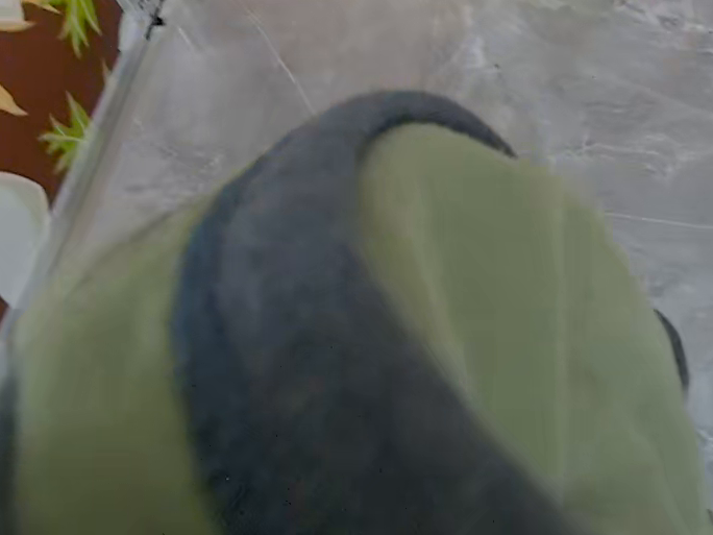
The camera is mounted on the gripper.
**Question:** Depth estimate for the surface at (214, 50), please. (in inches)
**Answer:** 19.0 in

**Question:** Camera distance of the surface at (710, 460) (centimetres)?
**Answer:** 30.2 cm

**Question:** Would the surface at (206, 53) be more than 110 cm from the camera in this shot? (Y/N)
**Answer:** N

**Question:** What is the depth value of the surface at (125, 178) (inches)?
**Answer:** 17.9 in

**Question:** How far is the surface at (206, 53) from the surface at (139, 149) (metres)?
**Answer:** 0.078 m

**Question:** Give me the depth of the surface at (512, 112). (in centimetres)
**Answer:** 39.6 cm

